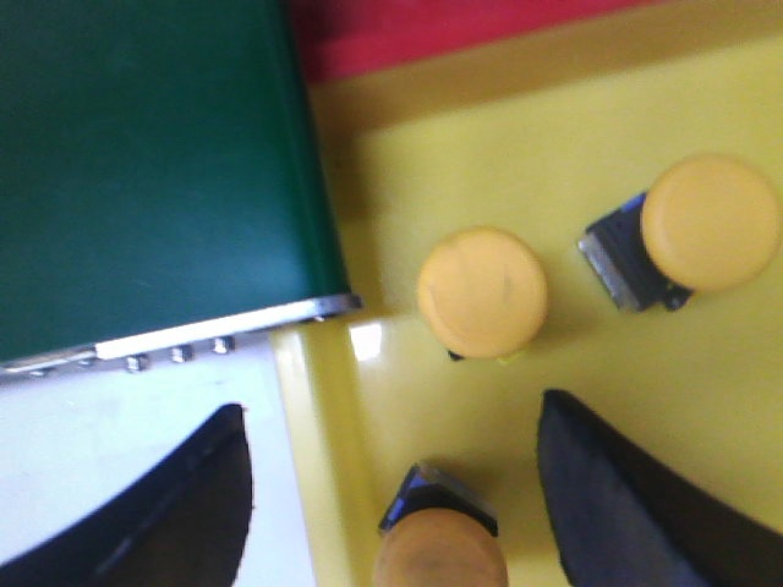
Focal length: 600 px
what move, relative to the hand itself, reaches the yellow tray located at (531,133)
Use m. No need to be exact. About 0.06 m right, 0.04 m up and 0.16 m forward.
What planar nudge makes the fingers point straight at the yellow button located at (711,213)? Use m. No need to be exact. It needs 0.09 m right and 0.03 m up.
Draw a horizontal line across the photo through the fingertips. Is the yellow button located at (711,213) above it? Yes.
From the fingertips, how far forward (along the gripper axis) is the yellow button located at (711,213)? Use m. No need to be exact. It's 0.07 m.
